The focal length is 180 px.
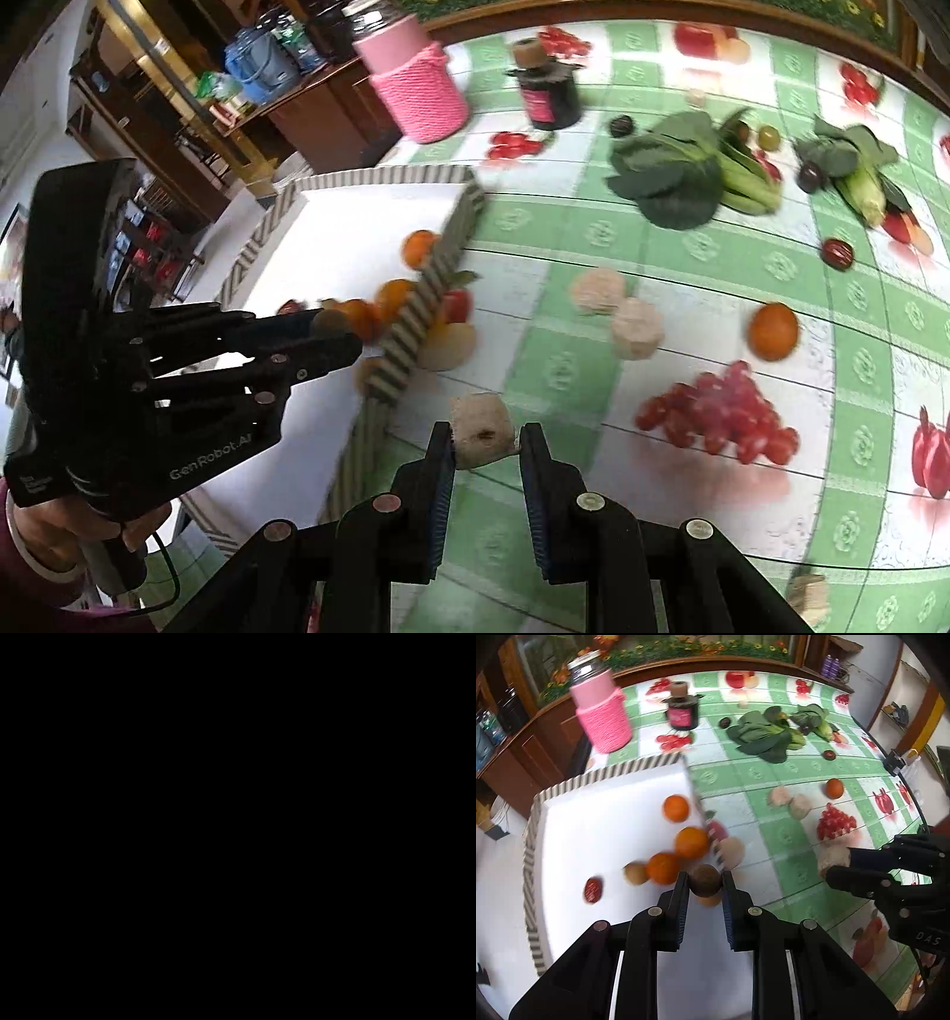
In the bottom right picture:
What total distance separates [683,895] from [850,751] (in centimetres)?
46.4

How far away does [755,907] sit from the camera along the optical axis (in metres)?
0.08

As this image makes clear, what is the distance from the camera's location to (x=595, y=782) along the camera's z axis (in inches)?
8.03

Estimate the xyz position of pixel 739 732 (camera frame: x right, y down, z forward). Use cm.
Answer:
(5.6, -15.2, 25.6)

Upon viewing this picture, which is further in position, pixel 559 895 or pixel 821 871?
pixel 559 895

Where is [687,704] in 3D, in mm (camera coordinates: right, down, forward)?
(-28, -207, 249)

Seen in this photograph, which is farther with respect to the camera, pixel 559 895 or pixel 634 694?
pixel 634 694

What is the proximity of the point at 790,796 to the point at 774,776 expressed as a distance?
0.157 feet

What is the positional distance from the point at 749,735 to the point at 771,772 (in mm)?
76

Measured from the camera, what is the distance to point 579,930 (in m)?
0.14

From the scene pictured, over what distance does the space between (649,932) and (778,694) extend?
54.6 cm

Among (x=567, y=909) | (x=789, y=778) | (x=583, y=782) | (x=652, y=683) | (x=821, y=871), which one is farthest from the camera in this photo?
(x=652, y=683)

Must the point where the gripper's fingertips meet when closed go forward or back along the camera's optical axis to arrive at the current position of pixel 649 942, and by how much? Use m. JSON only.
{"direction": "back", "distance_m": 0.072}

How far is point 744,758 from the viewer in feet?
0.85

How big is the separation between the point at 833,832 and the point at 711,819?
17.0cm

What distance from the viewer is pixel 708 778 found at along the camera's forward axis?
0.793 feet

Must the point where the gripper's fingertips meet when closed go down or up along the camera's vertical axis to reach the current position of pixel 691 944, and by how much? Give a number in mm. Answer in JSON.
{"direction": "down", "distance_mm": 75}

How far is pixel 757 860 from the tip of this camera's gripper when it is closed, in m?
0.09

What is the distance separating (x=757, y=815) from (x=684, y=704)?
0.21 m

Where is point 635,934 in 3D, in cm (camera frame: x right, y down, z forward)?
(-2.8, 4.3, 6.1)

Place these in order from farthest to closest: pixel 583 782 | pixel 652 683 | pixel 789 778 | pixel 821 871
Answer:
pixel 652 683
pixel 789 778
pixel 583 782
pixel 821 871

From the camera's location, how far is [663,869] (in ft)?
0.52

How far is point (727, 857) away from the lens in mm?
194

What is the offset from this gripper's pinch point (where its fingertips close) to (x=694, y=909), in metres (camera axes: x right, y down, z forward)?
(-0.010, 0.043, 0.035)

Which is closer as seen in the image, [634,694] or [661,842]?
[661,842]

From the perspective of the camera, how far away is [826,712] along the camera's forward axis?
0.30 meters

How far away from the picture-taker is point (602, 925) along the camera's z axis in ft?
0.21
